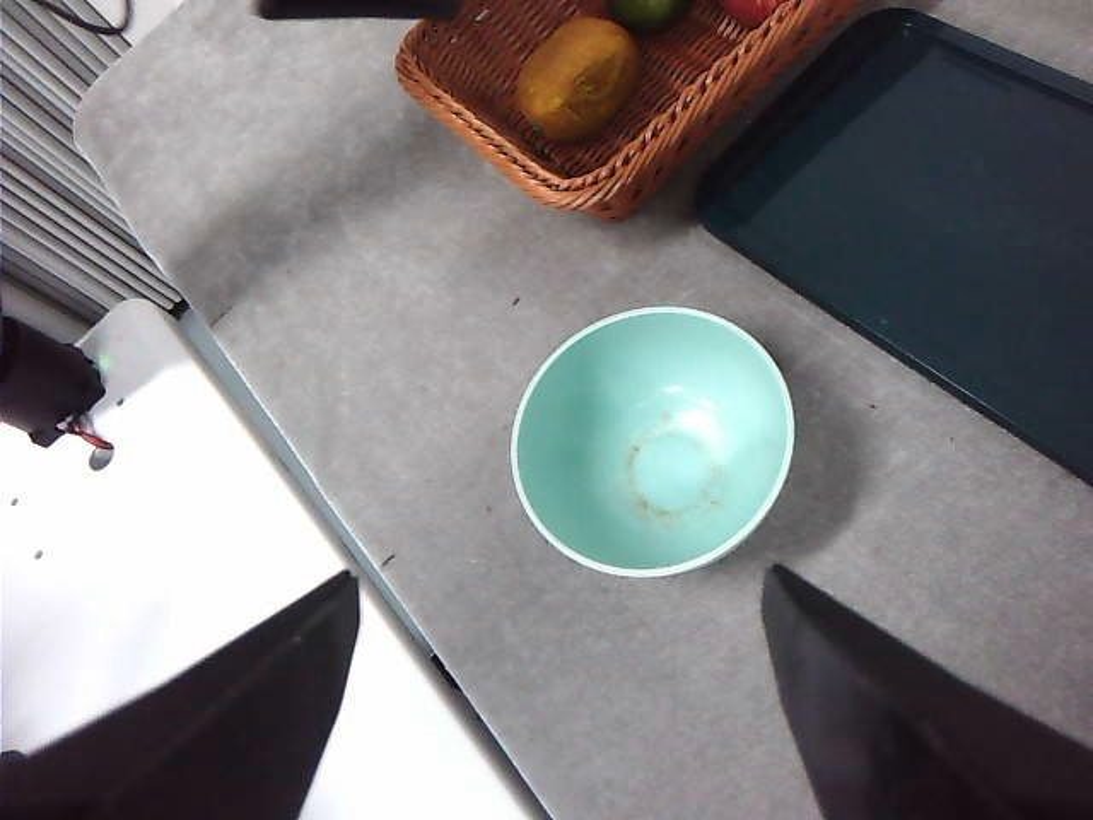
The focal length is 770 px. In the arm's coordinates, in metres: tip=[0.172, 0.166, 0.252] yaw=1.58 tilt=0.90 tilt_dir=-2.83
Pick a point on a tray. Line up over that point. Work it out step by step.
Tray: pixel (923, 207)
Spot straight below the gripper: (754, 726)
Gap right in the image ≈ 0.107 m
Gap up in the image ≈ 0.229 m
Image right, in the arm's axes = (cos(yaw), sin(yaw)) = (cos(1.58), sin(1.58)) = (-0.009, 1.000)
Image up, in the arm's axes = (-sin(yaw), cos(yaw)) = (-1.000, -0.009)
Move = gap right × image right + gap up × image up = 0.107 × (-0.009, 1.000) + 0.229 × (-1.000, -0.009) = (-0.230, 0.105) m
Target = tip + move = (0.172, 0.166) + (-0.230, 0.105) = (-0.058, 0.271) m
Distance to move = √((-0.230)² + 0.105²) = 0.253 m
Lined up before the move (within 0.02 m)? 0.253 ≥ 0.02, so no
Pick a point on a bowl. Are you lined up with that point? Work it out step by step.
Bowl: pixel (656, 439)
Spot straight below the gripper: (754, 726)
Gap right in the image ≈ -0.032 m
Gap up in the image ≈ 0.129 m
Image right, in the arm's axes = (cos(yaw), sin(yaw)) = (cos(1.58), sin(1.58)) = (-0.009, 1.000)
Image up, in the arm's axes = (-sin(yaw), cos(yaw)) = (-1.000, -0.009)
Move = gap right × image right + gap up × image up = -0.032 × (-0.009, 1.000) + 0.129 × (-1.000, -0.009) = (-0.129, -0.033) m
Target = tip + move = (0.172, 0.166) + (-0.129, -0.033) = (0.043, 0.133) m
Distance to move = √((-0.129)² + (-0.033)²) = 0.133 m
Lined up (within 0.02 m)? 0.133 ≥ 0.02, so no
